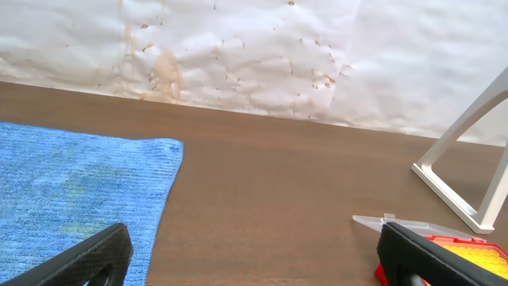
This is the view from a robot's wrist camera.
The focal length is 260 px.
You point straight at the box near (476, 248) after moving 23.4 centimetres right and 14.6 centimetres down.
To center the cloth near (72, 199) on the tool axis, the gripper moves 22.4 centimetres left and 12.4 centimetres down.
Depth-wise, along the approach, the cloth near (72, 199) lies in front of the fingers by 16.1 centimetres.
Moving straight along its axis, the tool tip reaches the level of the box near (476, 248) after 13.8 centimetres.
